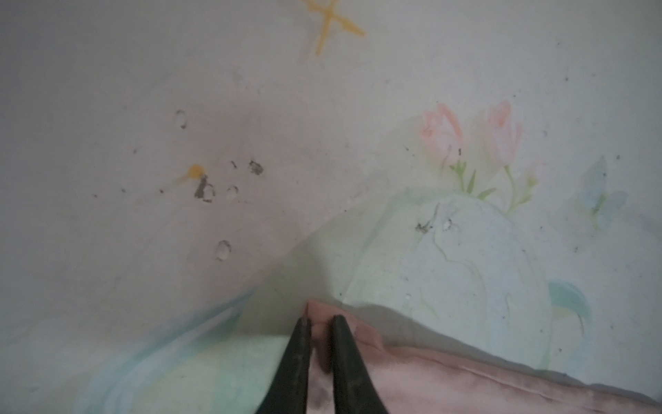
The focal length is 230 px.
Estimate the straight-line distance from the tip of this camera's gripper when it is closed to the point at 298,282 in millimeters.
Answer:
21

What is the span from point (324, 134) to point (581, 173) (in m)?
0.162

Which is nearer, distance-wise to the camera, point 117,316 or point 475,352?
point 117,316

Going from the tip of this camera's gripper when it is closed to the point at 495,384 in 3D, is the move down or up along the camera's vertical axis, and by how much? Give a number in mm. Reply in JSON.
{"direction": "down", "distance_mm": 47}

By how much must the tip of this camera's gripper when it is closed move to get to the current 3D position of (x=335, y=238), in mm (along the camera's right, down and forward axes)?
(6, -35, 6)

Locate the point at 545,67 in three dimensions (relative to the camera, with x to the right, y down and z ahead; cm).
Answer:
(11.9, -6.6, 12.4)

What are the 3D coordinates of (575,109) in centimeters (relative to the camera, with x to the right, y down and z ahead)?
(14.5, -4.8, 13.3)

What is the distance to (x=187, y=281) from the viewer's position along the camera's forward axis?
0.281 feet

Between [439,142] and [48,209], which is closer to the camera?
[48,209]

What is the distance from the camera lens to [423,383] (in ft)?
0.385

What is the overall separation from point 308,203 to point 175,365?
76 mm

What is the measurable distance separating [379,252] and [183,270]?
0.080m

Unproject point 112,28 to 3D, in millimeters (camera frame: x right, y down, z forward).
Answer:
(-66, -50, 73)

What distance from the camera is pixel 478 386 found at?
0.128 meters

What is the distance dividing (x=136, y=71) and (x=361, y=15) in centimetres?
8.4

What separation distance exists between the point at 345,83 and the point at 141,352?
0.122m

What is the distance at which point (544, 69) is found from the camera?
0.124 m

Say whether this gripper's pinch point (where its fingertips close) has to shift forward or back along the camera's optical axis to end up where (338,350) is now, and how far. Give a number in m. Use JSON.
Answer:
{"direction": "back", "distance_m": 0.019}

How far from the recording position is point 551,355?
0.148 meters

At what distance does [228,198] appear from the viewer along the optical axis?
87 mm

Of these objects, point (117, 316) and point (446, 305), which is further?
point (446, 305)

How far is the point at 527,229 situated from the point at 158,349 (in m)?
0.185

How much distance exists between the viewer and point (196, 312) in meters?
0.088

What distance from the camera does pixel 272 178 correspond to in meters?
0.091

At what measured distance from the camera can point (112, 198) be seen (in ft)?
0.253
